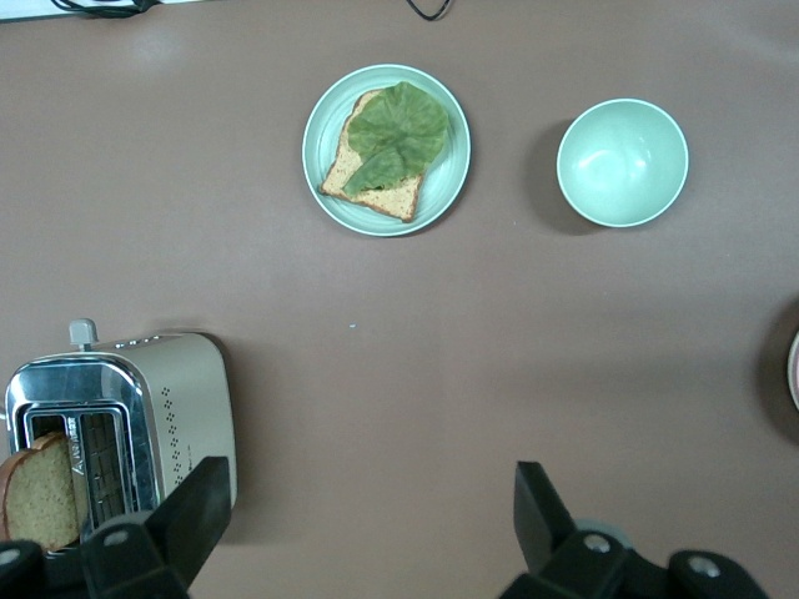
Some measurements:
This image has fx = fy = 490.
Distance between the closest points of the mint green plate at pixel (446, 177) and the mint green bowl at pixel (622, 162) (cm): 10 cm
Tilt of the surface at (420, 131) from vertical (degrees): 86°
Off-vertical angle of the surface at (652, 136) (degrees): 44°
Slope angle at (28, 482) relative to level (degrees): 73°
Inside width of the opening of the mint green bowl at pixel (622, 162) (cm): 12 cm
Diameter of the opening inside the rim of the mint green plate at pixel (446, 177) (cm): 19 cm
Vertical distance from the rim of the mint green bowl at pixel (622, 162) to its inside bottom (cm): 3 cm
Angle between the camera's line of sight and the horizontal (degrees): 82°
